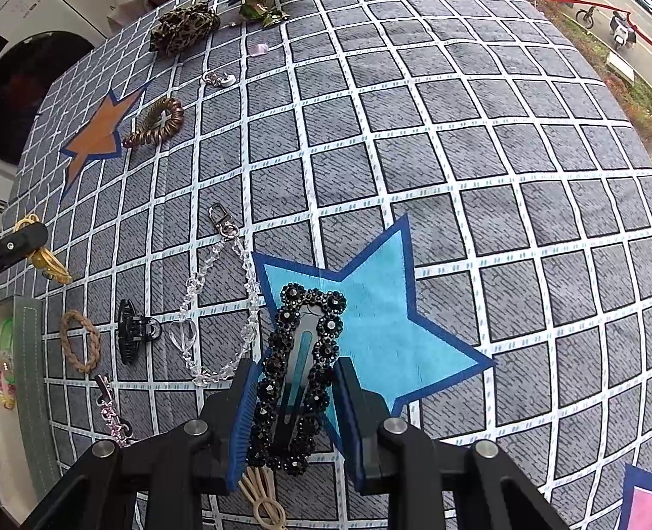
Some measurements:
Is pixel <283, 500> nearer the camera than the checked cloth at <453, 147> is?
Options: No | Yes
Answer:
Yes
From the camera's viewpoint, is pixel <529, 215> closer in than the black beaded clip at <296, 385>?
Options: No | Yes
Answer:
No
Say whether pixel <530, 355> sits closer to the lens than pixel <27, 332> does.
Options: No | Yes
Answer:
Yes
